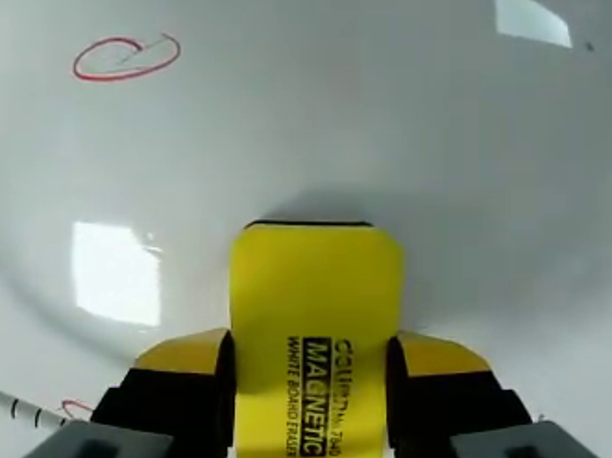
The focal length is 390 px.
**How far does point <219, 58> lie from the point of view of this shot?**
Point <219, 58> sits about 5.1 in away.

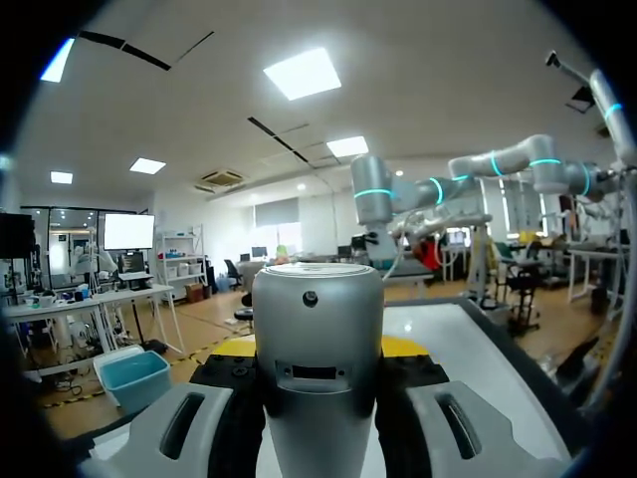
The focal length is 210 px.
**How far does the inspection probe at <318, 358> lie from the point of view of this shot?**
The inspection probe at <318, 358> sits about 2.6 in away.

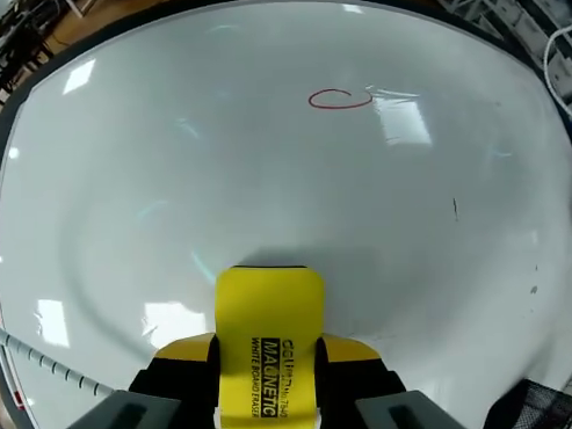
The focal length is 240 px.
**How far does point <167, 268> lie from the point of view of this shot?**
Point <167, 268> sits about 5.0 in away.

